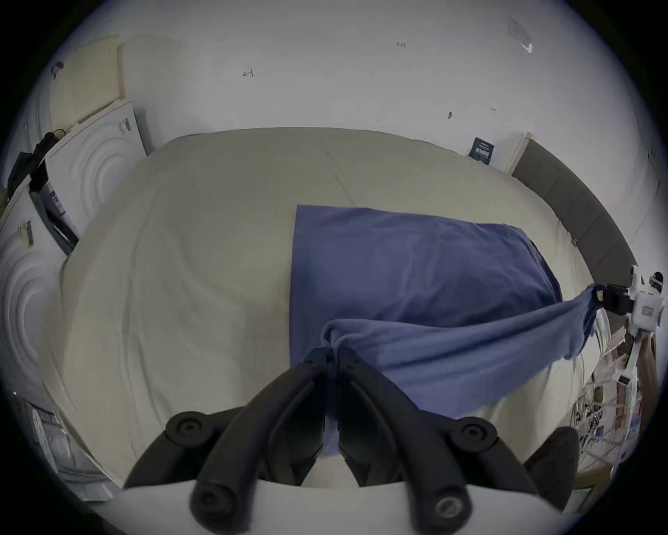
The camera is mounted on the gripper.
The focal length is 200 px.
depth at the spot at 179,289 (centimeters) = 21.8
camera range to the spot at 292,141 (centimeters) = 55.8
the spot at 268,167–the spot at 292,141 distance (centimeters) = 22.0
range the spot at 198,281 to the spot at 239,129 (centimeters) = 87.2
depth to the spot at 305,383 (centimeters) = 7.8
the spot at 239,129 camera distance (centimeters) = 71.1
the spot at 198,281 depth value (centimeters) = 22.9
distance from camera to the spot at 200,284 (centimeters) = 22.8
